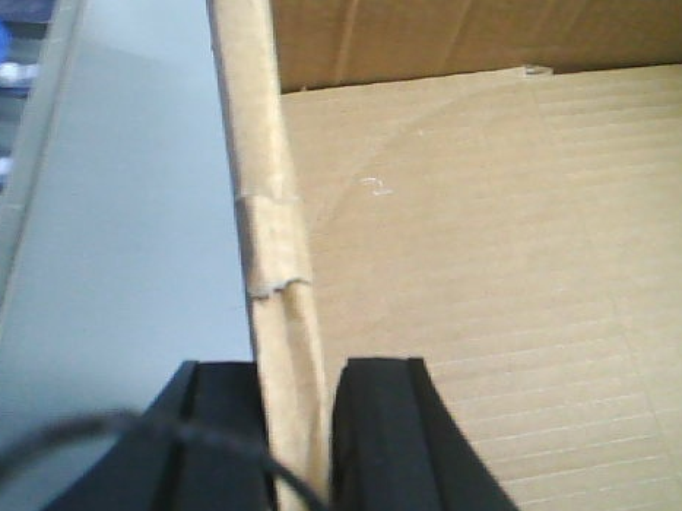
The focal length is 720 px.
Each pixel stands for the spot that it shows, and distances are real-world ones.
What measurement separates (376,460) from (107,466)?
3.1cm

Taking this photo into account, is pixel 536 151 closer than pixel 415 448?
No

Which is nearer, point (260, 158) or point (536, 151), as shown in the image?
point (260, 158)

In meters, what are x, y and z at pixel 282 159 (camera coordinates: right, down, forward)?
(-0.009, -0.015, 0.109)

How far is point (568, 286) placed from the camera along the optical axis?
0.320 meters

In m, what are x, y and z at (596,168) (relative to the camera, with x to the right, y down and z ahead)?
(0.119, -0.041, 0.348)

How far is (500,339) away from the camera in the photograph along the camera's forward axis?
309 millimetres

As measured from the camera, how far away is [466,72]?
35.9 cm

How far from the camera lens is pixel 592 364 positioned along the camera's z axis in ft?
1.016

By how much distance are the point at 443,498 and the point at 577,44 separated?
1.034ft

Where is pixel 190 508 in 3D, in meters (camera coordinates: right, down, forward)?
(-0.016, 0.027, 0.080)

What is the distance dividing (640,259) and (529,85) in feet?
0.323

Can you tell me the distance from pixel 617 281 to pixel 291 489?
0.861ft

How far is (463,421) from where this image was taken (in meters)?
0.292

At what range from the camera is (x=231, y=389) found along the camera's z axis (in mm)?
102

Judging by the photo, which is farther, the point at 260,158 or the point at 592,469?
the point at 592,469

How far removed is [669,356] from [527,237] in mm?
73

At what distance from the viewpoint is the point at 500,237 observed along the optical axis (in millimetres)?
328

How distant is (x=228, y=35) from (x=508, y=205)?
0.792 feet

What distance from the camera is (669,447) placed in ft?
0.995

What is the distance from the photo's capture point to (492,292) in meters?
0.316
